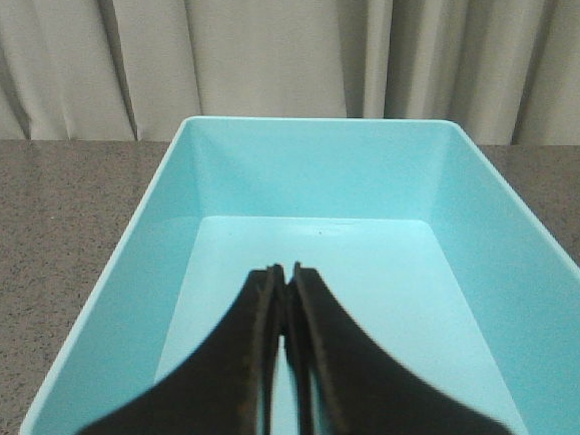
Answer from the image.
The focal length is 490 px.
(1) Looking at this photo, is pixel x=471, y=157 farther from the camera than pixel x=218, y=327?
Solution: Yes
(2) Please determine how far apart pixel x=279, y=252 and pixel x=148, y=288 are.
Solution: Around 0.148 m.
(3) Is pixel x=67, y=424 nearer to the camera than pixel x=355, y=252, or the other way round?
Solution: Pixel x=67, y=424 is nearer the lens.
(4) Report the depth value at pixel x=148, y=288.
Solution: 0.301 m, roughly.
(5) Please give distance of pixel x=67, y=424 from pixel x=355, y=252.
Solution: Best guess: 0.277 m.
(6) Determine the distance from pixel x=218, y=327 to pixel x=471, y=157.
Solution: The distance is about 0.332 m.
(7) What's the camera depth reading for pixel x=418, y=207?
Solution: I'd estimate 0.465 m.
